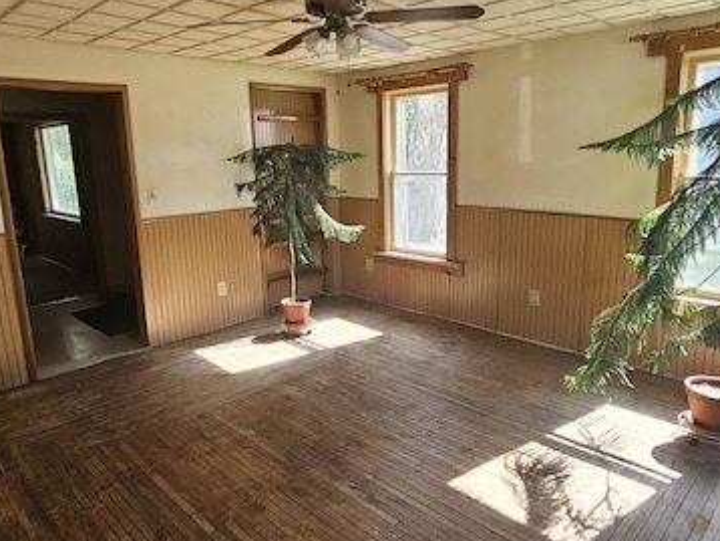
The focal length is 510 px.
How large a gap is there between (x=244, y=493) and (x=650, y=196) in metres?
3.40

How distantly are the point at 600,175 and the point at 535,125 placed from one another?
695 mm

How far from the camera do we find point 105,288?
21.5 feet

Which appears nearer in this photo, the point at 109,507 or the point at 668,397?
the point at 109,507

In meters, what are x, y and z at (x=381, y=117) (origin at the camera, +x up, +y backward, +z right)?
(1.65, -5.41, 0.23)

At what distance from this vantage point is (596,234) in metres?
4.04

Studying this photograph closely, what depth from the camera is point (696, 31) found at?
11.0ft

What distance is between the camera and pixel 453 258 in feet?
16.7

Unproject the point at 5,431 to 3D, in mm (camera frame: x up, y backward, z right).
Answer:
(-1027, -3341, -2278)

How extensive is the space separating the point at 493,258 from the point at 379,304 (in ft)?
5.25

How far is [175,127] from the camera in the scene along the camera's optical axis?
4.64 meters

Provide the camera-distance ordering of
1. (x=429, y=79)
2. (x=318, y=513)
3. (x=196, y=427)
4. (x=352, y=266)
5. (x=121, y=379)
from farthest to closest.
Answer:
(x=352, y=266), (x=429, y=79), (x=121, y=379), (x=196, y=427), (x=318, y=513)

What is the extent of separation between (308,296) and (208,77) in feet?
8.71

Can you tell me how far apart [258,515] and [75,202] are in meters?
6.49

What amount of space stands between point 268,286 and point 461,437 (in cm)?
315

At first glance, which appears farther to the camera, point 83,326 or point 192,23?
point 83,326

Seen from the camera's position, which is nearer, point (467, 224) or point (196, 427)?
point (196, 427)

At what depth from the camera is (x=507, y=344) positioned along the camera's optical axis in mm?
4564

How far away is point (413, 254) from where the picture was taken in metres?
5.53

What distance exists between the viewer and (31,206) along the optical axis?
838cm

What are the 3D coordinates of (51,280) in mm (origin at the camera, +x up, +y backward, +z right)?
(-129, -7288, -4375)

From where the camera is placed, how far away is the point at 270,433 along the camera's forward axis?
10.5 feet

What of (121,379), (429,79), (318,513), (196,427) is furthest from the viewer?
(429,79)
